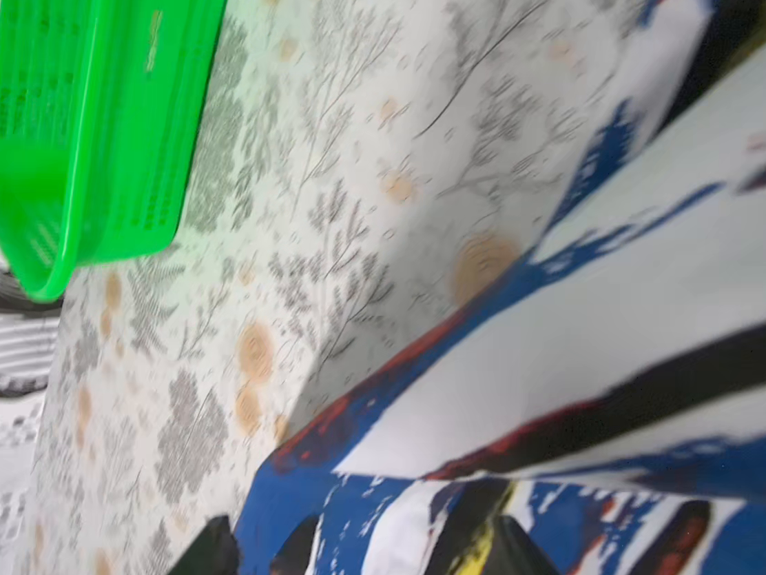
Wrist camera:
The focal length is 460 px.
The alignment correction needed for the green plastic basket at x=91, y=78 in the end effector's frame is 16.1 centimeters to the left and 6.3 centimeters up.
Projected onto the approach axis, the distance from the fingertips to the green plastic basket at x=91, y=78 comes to 22.9 centimeters.
